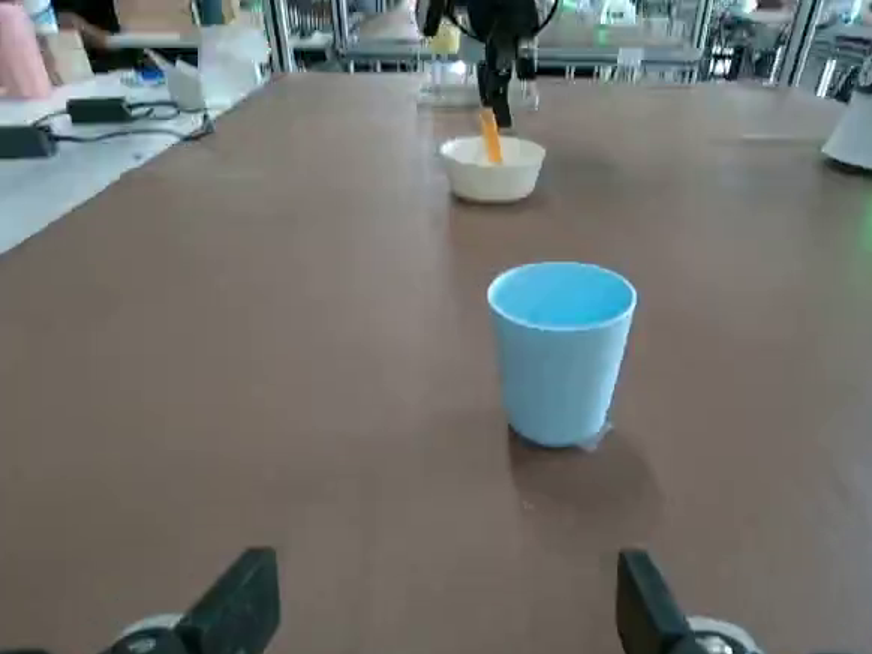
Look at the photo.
Across and up/down, how far is the blue cup seen at (561, 314) from where the TCP is pointing? Reply in plain English.
Move the gripper 4.9 centimetres to the right and 5.9 centimetres up.
Determine if the end effector, advanced 8.5 centimetres along its pointing direction, would still be short of the blue cup seen at (561, 314). True or false?
true
